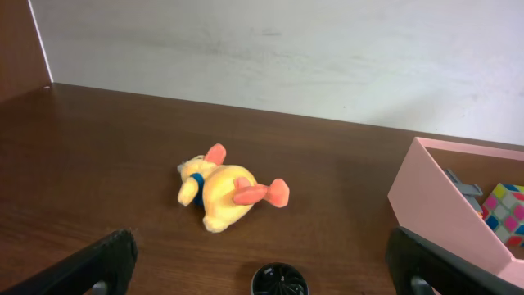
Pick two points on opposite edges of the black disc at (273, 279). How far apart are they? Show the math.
Actual size ~ 4.6 cm
Edges: (253, 279), (303, 279)
Apparent size = 303 - 253 = 50 px
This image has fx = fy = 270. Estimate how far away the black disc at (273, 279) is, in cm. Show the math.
Depth = focal length * actual size / apparent size = 270 * 4.6 / 50 = 24.8 cm
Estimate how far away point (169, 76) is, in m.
0.617
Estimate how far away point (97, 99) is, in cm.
59.3
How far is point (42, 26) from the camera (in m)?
0.588
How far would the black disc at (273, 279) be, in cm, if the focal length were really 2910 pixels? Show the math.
Depth = focal length * actual size / apparent size = 2910 * 4.6 / 50 = 267.7 cm
